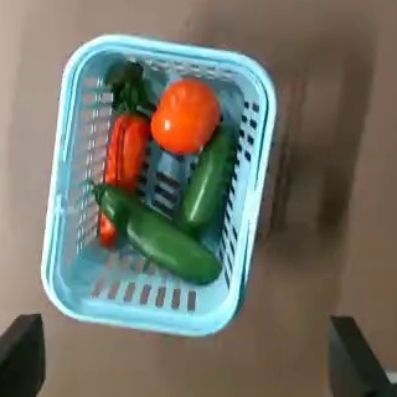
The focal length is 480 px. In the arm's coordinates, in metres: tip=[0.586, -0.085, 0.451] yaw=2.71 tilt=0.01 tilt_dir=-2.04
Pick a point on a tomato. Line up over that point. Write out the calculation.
Tomato: at (186, 116)
Going straight down, the gripper lands at: (210, 162)
Error right in the picture ≈ -0.024 m
Error up in the picture ≈ 0.055 m
Picture right, in the arm's axes = (cos(yaw), sin(yaw)) = (cos(2.71), sin(2.71)) = (-0.908, 0.418)
Picture up, in the arm's axes = (-sin(yaw), cos(yaw)) = (-0.418, -0.908)
Move = error right · picture right + error up · picture up = -0.024 · (-0.908, 0.418) + 0.055 · (-0.418, -0.908) = (-0.001, -0.060) m
New position = tip + move = (0.586, -0.085) + (-0.001, -0.060) = (0.585, -0.145) m
Length of the move = √((-0.001)² + (-0.060)²) = 0.060 m
Lined up to begin with (within 0.02 m)? 0.060 ≥ 0.02, so no
